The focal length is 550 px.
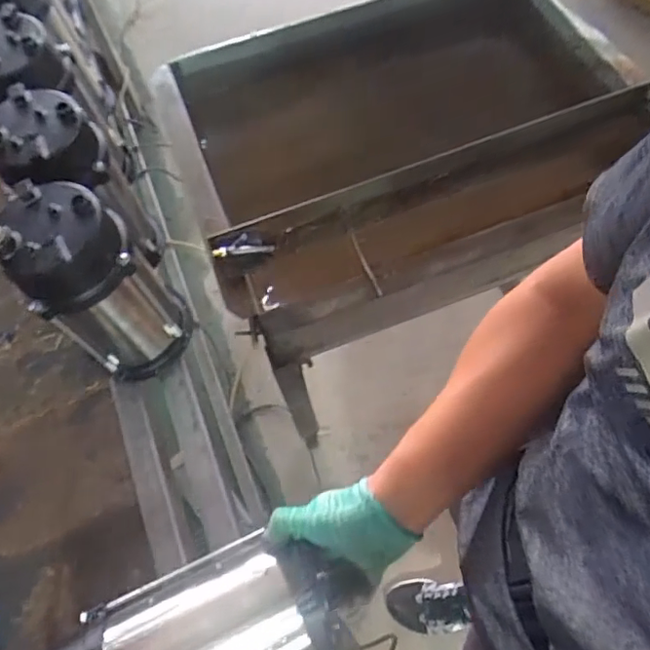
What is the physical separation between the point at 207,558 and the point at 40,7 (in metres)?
0.773

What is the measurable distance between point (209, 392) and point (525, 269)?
2.653 feet

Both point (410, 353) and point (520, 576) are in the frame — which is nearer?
point (520, 576)

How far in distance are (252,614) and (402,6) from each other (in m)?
1.039

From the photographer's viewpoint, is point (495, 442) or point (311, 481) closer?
point (495, 442)

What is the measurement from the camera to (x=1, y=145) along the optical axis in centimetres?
57.9

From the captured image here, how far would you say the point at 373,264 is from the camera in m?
0.897

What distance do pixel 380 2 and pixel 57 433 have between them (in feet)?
3.005

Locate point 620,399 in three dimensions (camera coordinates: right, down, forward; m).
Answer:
(0.161, 0.040, 0.301)

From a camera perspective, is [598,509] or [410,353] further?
[410,353]

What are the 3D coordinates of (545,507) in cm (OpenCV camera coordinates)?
(15.8, 13.1, 40.0)

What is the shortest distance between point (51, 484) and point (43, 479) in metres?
0.013

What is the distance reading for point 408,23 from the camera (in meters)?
1.054

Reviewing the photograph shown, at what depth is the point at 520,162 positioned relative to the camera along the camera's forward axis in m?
0.831

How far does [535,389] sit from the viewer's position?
468 millimetres

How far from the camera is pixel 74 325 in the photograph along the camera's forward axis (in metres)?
0.601

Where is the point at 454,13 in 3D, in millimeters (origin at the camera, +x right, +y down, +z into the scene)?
(253, -609, 1058)

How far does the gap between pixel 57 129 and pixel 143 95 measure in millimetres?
1381

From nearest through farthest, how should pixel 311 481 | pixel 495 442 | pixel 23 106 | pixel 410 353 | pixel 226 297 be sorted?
pixel 495 442 < pixel 23 106 < pixel 226 297 < pixel 311 481 < pixel 410 353

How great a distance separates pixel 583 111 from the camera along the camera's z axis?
32.03 inches

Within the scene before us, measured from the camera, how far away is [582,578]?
0.357m

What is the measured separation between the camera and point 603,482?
0.344 meters

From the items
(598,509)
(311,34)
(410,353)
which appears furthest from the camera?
(410,353)
